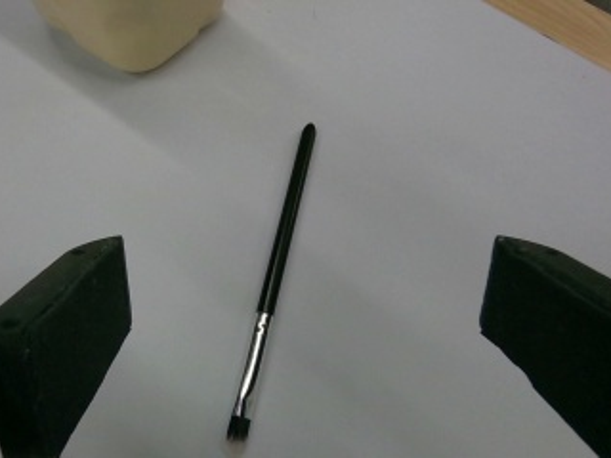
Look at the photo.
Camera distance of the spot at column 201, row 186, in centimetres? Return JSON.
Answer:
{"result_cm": 19.4}
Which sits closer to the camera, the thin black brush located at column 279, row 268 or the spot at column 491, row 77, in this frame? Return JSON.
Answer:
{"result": "thin black brush located at column 279, row 268"}
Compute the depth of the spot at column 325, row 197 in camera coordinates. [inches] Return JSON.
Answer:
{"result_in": 8.0}
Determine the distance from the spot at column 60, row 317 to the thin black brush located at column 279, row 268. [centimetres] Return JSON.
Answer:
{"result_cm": 11.9}
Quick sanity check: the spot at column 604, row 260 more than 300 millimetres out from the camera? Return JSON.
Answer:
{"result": false}
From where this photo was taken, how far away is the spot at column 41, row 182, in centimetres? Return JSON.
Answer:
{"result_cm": 17.9}
